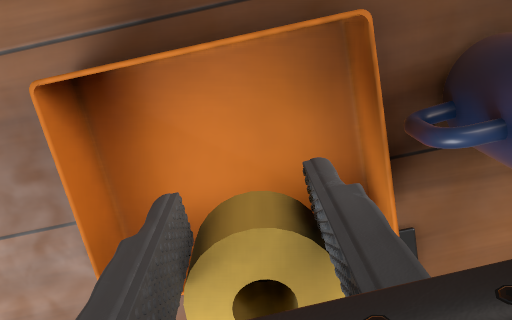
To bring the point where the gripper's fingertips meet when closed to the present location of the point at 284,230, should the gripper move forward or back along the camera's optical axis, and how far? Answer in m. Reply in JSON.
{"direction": "back", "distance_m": 0.035}

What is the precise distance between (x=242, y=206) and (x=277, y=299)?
0.04 m

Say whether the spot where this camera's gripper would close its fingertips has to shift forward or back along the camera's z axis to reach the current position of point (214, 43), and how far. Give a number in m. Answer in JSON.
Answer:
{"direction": "forward", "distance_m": 0.031}

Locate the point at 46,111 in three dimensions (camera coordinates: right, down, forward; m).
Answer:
(-0.112, -0.026, 0.229)

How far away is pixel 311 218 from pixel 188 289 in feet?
0.19

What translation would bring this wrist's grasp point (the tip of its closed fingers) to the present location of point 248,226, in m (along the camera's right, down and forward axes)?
(0.001, 0.006, -0.033)

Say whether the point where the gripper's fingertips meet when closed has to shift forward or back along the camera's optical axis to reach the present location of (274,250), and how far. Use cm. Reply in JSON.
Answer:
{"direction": "back", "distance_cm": 3.5}

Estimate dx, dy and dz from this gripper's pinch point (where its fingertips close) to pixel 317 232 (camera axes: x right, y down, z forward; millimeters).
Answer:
(28, 10, -20)

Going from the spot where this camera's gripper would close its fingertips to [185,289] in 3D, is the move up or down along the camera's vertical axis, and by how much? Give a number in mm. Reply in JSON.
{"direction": "down", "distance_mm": 29}

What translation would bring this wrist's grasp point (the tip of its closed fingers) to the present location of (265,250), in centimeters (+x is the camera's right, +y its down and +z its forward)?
(0.7, 1.4, -3.5)

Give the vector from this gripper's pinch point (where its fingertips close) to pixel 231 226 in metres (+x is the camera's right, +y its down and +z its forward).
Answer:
(-0.005, 0.006, -0.029)

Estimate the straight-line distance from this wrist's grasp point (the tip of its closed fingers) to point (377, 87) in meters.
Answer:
0.10

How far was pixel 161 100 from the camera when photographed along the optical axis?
0.899ft

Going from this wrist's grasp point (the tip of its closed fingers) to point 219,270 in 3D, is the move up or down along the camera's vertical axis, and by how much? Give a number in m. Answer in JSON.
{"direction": "down", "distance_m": 0.021}

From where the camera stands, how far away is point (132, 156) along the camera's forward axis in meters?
0.28

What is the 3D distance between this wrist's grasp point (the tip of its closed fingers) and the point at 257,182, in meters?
0.11

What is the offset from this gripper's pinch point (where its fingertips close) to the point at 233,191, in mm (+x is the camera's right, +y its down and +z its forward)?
(-11, 4, 108)

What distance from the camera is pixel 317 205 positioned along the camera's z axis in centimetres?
14.2

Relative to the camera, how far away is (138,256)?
0.13m

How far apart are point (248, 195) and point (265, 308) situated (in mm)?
46
